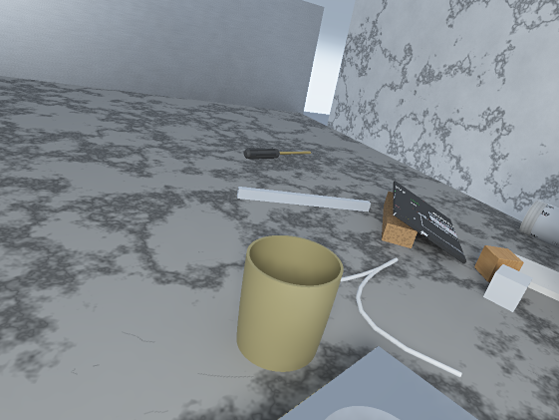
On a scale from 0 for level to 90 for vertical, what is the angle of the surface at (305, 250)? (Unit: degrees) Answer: ~90°
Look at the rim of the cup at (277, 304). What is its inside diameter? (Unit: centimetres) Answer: ~5.3 centimetres
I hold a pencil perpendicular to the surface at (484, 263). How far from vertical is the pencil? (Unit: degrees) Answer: ~90°
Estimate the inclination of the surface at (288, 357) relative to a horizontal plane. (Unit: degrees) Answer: ~87°
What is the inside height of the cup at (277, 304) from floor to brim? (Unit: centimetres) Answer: ~5.6 centimetres
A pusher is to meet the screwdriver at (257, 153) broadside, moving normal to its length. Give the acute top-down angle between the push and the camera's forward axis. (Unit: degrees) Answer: ~38°
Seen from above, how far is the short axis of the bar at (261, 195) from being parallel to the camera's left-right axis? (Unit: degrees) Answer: ~76°
